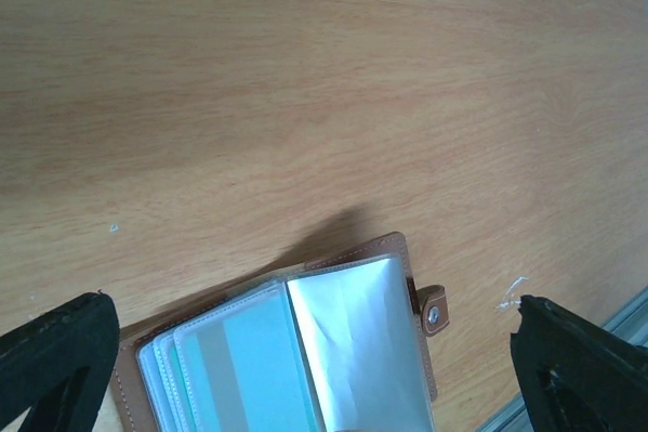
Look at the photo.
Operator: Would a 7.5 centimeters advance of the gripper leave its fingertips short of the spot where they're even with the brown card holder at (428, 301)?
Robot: Yes.
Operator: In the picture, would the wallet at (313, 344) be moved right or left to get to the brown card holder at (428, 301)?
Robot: right
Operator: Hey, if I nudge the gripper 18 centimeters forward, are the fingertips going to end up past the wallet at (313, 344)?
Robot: Yes.
